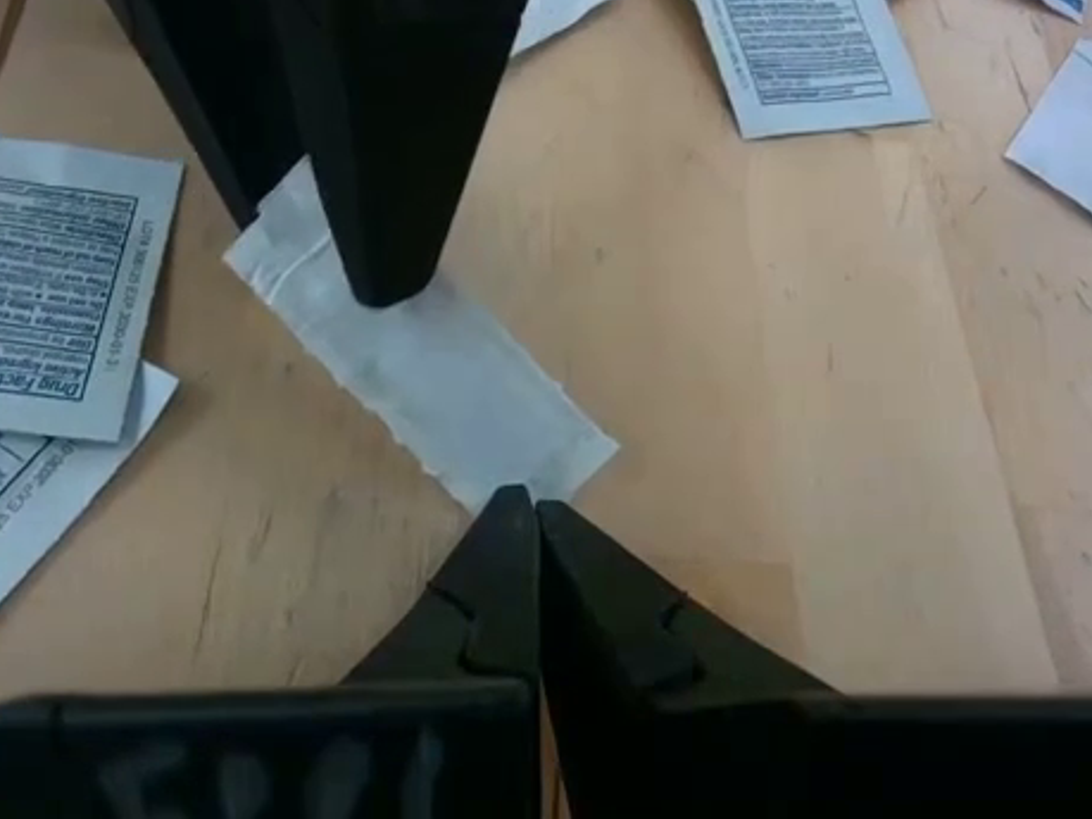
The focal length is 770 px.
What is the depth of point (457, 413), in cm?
11.4
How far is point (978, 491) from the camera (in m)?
0.130
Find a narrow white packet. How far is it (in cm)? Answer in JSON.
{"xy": [429, 363], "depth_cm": 11.5}
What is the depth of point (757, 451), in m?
0.124
